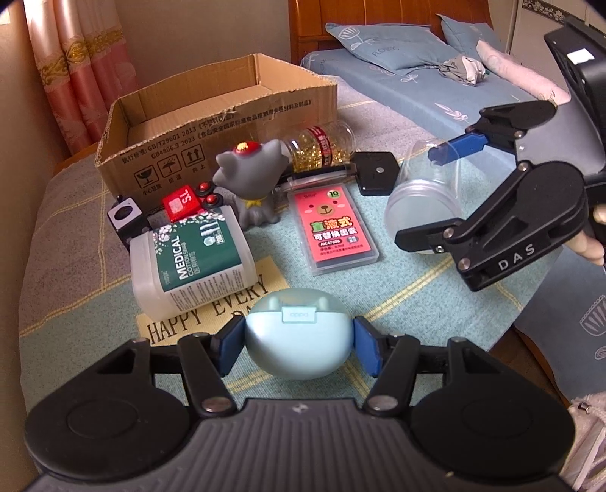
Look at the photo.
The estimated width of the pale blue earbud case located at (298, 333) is 5.5 cm.
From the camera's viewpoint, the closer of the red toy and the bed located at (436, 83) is the red toy.
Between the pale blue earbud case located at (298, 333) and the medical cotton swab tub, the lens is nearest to the pale blue earbud case.
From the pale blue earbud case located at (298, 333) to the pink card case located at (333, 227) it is 11.5 cm.
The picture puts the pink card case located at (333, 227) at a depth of 22.8 cm.
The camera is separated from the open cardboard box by 23.4 cm.
